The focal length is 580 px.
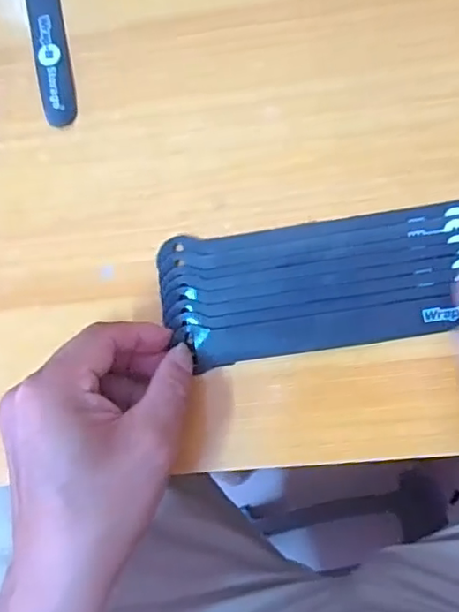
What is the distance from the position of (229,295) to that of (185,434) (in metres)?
0.08

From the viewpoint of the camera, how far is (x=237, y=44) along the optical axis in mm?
333

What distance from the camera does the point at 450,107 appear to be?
0.31 m

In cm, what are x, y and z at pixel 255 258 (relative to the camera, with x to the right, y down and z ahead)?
(1.4, -2.5, 31.6)

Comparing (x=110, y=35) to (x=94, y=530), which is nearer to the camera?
(x=94, y=530)

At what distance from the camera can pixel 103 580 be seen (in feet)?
0.83

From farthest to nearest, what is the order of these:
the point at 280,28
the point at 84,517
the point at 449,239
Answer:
1. the point at 280,28
2. the point at 449,239
3. the point at 84,517

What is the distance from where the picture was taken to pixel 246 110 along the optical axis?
0.33 m

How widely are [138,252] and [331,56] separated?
0.15 metres

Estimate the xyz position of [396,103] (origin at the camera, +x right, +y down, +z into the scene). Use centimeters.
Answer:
(8.9, -10.7, 31.5)

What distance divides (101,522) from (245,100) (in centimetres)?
23.0

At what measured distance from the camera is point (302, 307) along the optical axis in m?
0.31

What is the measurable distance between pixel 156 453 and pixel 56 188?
16.7 cm

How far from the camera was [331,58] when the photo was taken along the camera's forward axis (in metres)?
0.32

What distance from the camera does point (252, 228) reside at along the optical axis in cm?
32.0

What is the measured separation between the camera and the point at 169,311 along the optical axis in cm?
31.6

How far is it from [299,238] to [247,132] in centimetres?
6.6

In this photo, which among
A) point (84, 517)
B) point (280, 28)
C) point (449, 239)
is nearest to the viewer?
point (84, 517)

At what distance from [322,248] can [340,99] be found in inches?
3.21

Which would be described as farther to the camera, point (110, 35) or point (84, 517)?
point (110, 35)

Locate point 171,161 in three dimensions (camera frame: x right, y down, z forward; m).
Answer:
(-0.032, -0.080, 0.330)

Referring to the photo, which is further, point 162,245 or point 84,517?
point 162,245

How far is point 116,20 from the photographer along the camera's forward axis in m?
0.34
